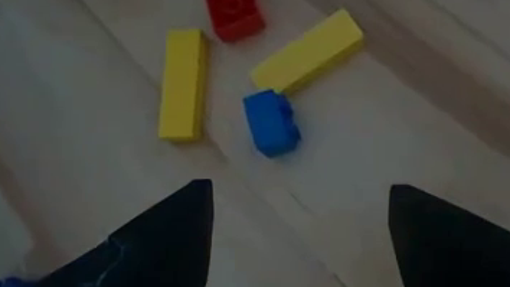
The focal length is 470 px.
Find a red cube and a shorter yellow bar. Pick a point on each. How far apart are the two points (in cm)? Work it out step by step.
Red cube: pixel (236, 16), depth: about 30.3 cm
Shorter yellow bar: pixel (333, 41), depth: about 28.8 cm
Gap in the image plane: about 6.3 cm
Depth gap = 30.3 - 28.8 = 1.5 cm
Total distance = sqrt(gap in the image plane^2 + depth gap^2) = sqrt(6.3^2 + 1.5^2) = 6.5 cm
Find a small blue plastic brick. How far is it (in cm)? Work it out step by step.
Position in the image: (275, 136)
Edges: (251, 130), (292, 116)
Apparent size = sqrt((292 - 251)^2 + (130 - 116)^2) = 43 px
True size: about 2.6 cm
Distance = focal length * true size / apparent size = 470 * 2.6 / 43 = 28.4 cm
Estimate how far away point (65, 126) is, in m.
0.340
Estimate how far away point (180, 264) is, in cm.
7.9
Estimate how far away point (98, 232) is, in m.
0.312
